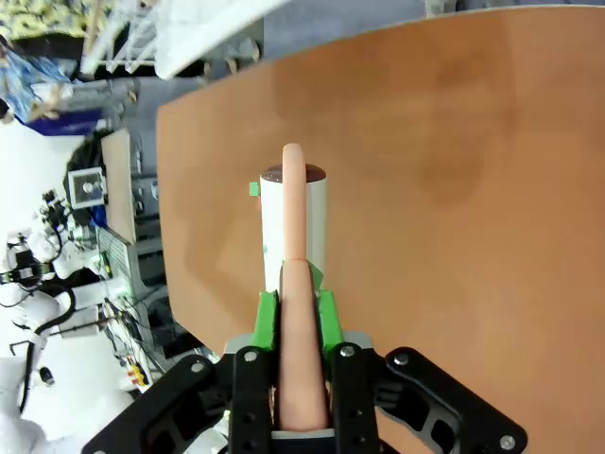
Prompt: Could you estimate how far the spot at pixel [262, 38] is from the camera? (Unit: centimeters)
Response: 162

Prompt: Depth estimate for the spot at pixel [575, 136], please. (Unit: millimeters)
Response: 221

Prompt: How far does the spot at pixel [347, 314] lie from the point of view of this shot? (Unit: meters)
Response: 0.45

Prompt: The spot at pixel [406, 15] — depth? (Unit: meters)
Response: 1.02

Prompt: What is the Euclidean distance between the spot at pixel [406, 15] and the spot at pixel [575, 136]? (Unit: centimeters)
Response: 107

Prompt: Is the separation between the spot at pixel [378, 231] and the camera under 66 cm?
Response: Yes

